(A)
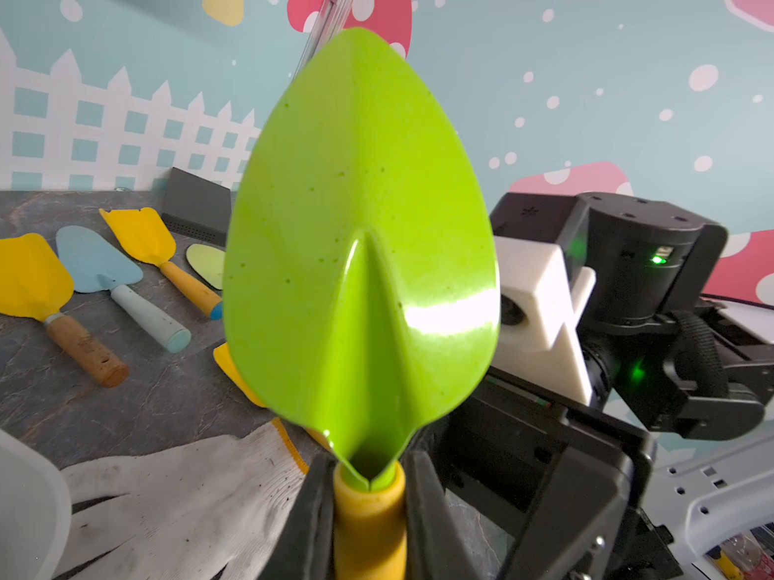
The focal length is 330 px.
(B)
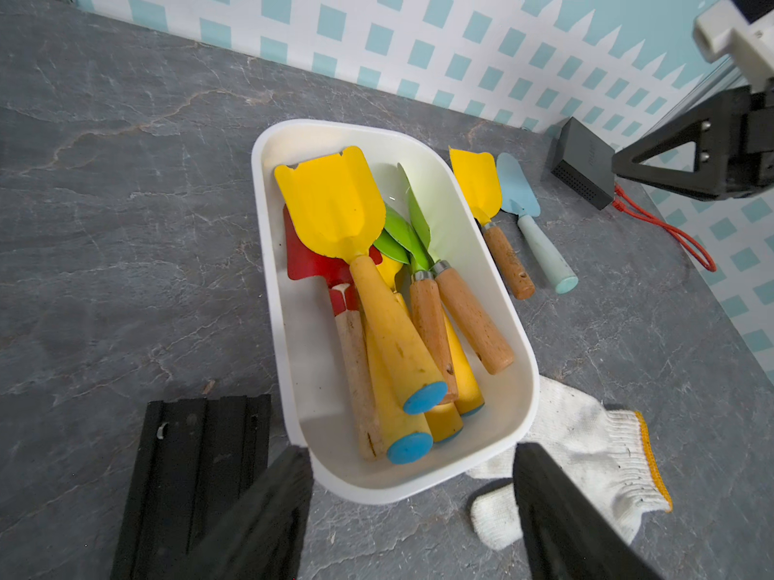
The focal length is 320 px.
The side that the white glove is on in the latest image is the right.
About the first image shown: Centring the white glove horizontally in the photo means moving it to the right.
